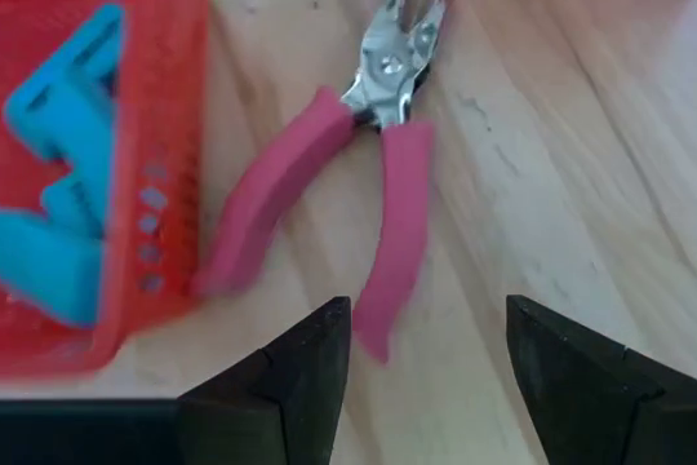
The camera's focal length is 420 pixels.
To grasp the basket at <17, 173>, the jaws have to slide left.
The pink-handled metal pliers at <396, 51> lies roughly 0.086 meters from the fingertips.
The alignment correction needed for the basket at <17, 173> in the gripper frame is 0.142 meters to the left and 0.027 meters up.
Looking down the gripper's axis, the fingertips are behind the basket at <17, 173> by 0.049 meters.
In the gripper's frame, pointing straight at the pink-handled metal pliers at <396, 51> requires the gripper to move up.
